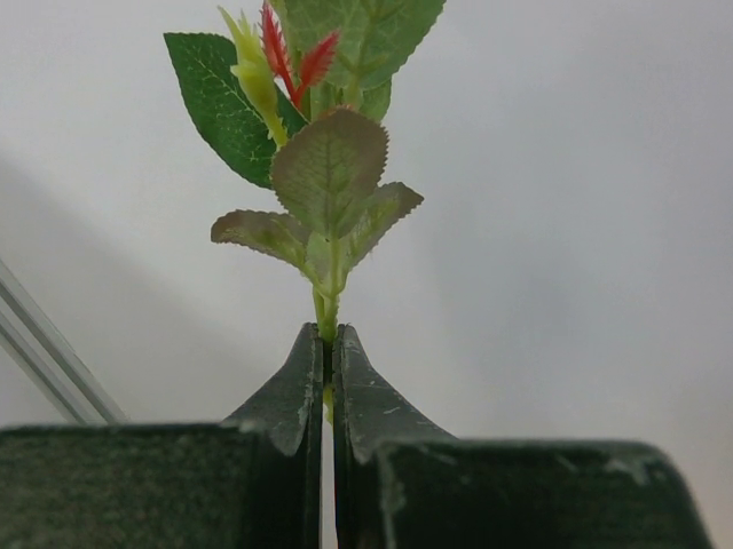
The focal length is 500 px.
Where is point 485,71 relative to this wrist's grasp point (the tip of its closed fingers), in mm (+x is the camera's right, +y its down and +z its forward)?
(82, -142, 155)

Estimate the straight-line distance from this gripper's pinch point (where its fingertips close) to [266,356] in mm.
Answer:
288

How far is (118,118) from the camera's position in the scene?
0.34 meters

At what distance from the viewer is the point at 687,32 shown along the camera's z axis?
0.925 ft

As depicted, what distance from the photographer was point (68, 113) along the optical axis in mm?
341

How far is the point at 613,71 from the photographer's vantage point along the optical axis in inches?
11.62

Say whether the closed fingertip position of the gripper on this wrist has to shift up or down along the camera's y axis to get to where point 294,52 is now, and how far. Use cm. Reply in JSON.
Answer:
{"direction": "up", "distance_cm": 6.6}

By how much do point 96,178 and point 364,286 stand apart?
0.723 ft

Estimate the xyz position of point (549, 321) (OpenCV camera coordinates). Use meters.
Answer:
(0.134, 0.035, 0.375)

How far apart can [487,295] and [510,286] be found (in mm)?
17

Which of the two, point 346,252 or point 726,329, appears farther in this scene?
point 726,329

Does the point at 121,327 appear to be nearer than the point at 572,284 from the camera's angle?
No

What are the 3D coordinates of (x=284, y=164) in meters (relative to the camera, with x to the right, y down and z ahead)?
(-0.016, -0.021, 0.095)

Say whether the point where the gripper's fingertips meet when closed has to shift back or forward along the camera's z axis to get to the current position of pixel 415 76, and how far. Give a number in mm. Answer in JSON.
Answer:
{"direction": "forward", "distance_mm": 161}

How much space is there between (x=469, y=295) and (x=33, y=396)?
1.283 ft

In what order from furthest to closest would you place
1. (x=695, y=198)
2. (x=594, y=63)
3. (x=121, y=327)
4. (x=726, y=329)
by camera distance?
(x=121, y=327)
(x=726, y=329)
(x=695, y=198)
(x=594, y=63)

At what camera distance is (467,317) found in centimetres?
38.2

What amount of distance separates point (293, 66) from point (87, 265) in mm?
367

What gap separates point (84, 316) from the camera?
0.42 m

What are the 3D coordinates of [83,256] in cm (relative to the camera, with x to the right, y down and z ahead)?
(-23.6, -1.5, 39.4)

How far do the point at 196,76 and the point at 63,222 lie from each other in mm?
332

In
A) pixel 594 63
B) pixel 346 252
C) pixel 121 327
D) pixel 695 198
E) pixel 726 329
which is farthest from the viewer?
pixel 121 327

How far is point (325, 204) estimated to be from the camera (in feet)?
0.34

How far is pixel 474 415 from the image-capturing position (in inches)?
16.76

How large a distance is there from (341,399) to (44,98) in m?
0.37

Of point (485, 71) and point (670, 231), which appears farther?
point (670, 231)

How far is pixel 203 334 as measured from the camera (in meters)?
0.42
